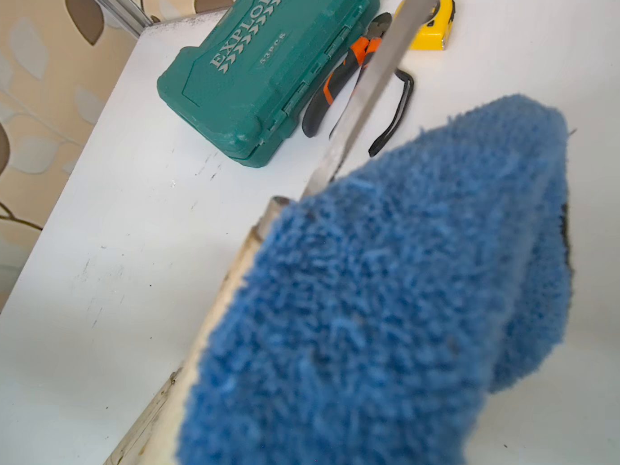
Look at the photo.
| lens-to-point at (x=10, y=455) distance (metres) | 0.39 |
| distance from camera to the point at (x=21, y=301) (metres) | 0.49 |
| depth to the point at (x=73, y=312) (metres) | 0.42 |
